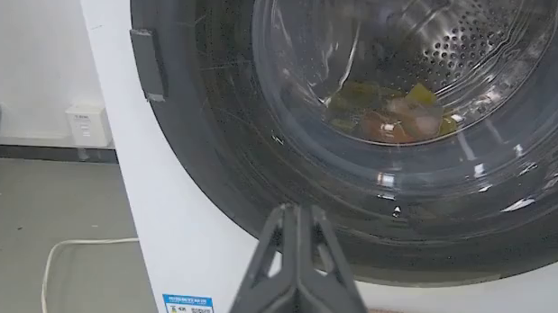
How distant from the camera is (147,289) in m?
0.80

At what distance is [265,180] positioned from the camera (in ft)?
1.47

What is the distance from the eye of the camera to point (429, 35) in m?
0.42

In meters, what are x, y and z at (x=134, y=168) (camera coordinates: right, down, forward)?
(-0.158, 0.015, 0.493)

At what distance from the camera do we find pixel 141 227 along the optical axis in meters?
0.54

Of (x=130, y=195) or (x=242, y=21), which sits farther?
(x=130, y=195)

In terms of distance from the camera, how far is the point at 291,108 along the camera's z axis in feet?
1.50

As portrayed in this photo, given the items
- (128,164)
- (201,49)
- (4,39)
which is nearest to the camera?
(201,49)

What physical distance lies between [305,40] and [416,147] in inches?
6.45

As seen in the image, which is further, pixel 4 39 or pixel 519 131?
pixel 4 39

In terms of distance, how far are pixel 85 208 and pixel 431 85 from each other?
0.87 metres

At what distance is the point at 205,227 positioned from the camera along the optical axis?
1.722 ft

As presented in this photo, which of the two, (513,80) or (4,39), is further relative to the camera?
(4,39)

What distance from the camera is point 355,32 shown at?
434 mm

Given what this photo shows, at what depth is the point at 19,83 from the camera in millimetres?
1124

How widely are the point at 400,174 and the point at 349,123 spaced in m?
0.08

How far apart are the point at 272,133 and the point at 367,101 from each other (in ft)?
0.35

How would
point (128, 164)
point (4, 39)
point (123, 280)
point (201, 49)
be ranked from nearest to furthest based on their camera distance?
1. point (201, 49)
2. point (128, 164)
3. point (123, 280)
4. point (4, 39)

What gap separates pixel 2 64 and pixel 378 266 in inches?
41.58

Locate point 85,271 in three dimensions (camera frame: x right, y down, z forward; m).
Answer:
(-0.374, 0.223, 0.852)

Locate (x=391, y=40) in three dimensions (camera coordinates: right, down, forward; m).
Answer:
(0.109, -0.113, 0.432)

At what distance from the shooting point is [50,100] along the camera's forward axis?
3.729 feet

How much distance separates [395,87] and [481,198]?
14.2 centimetres
